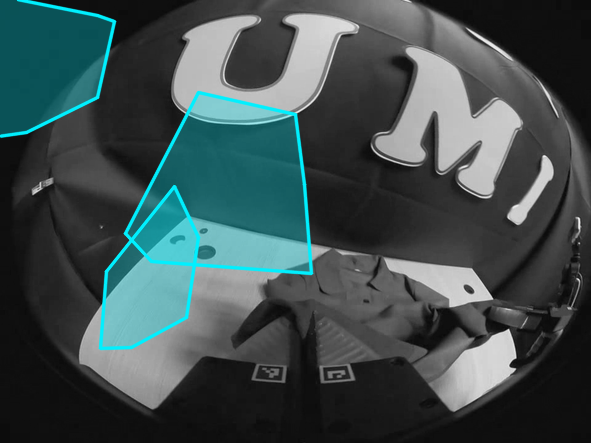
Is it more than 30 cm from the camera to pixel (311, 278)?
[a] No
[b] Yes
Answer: b
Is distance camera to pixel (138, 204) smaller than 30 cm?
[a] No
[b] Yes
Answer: a
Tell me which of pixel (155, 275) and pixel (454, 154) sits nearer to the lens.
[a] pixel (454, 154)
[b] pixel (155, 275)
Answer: a
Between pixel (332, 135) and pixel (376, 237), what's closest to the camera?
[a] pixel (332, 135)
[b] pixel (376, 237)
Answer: a
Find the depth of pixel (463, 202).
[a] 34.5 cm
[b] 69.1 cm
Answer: a
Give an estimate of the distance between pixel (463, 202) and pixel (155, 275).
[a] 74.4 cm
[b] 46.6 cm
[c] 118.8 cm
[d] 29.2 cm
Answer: a
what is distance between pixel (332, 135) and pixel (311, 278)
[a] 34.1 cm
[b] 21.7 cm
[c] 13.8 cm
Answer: a
